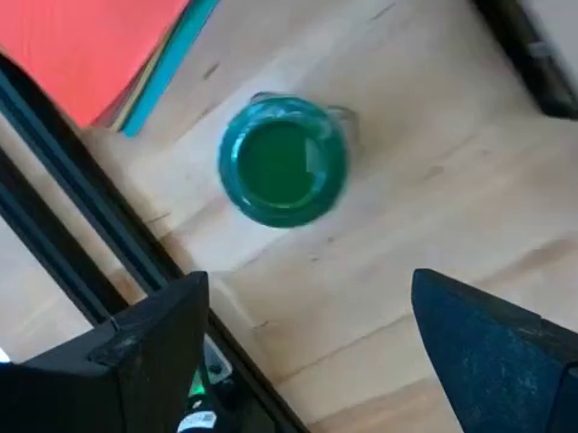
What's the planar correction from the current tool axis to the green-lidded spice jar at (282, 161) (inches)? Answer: left: 0.3 inches; up: 1.1 inches
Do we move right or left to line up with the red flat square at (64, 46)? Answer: left
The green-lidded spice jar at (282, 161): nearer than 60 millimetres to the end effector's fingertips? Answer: yep
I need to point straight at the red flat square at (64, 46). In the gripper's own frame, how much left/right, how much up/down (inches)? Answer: left: 5.2 inches; up: 2.8 inches
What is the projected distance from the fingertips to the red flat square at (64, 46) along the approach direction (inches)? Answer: 5.9 inches
